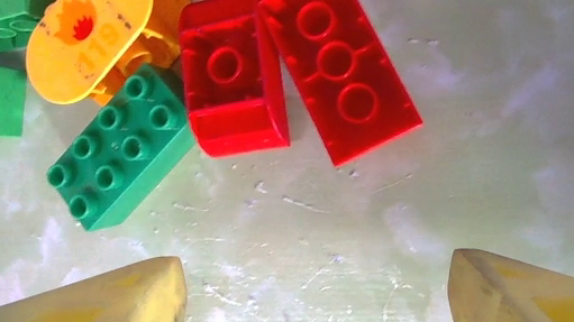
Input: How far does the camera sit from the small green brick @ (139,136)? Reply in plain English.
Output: Roughly 0.163 meters from the viewpoint.
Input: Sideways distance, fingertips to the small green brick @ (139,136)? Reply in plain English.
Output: Should be 0.065 meters left.
